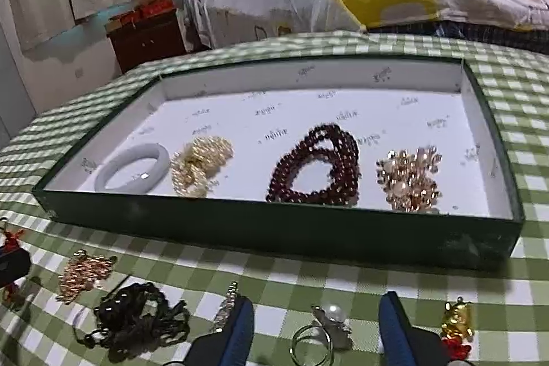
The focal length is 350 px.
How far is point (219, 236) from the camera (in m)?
0.180
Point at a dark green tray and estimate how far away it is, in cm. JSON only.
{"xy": [269, 226], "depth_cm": 16.3}
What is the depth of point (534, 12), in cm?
66.3
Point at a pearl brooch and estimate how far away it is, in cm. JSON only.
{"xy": [409, 178], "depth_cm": 18.7}
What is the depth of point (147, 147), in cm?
26.8
